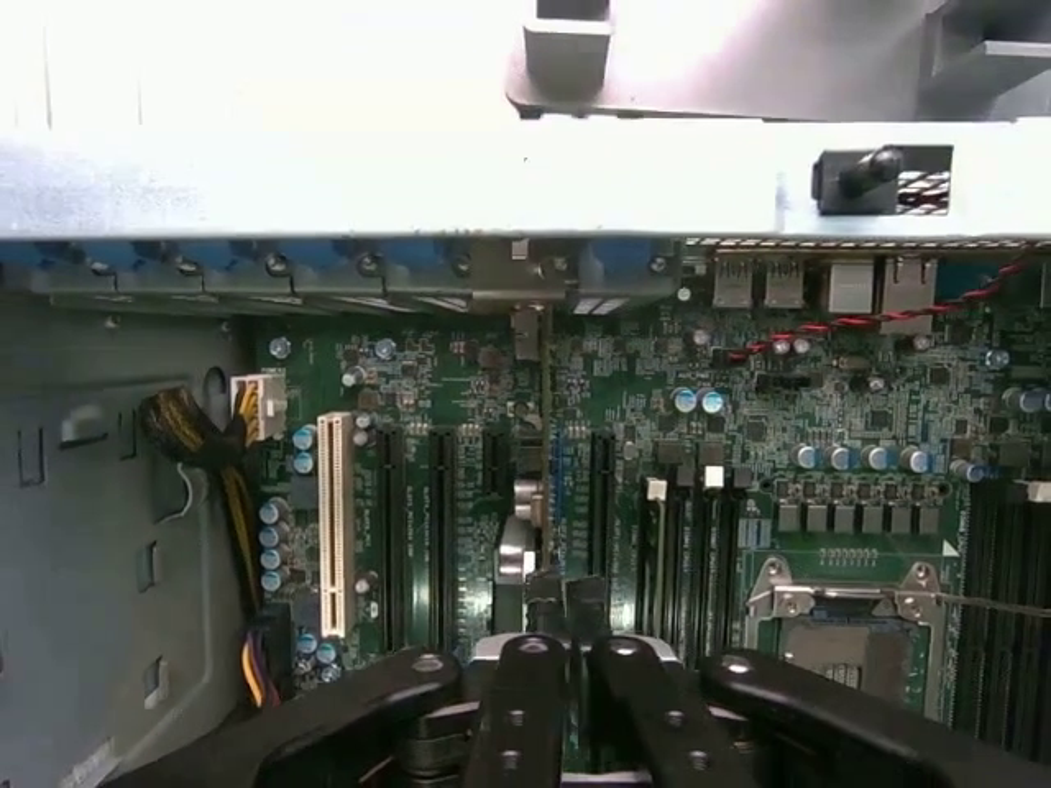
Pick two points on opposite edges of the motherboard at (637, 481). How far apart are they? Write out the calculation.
True size ≈ 27.4 cm
Edges: (261, 464), (973, 498)
Size in pixels = √((973 − 261)² + (498 − 464)²) = 713 px
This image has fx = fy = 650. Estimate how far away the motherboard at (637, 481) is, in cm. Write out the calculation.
Distance from the camera = focal length × true size ÷ size in pixels = 650 × 27.4 ÷ 713 = 25.0 cm
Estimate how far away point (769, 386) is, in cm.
23.4
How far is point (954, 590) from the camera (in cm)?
24.5
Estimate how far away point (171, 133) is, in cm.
9.5
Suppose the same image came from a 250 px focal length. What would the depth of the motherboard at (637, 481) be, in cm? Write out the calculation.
Distance from the camera = focal length × true size ÷ size in pixels = 250 × 27.4 ÷ 713 = 9.6 cm
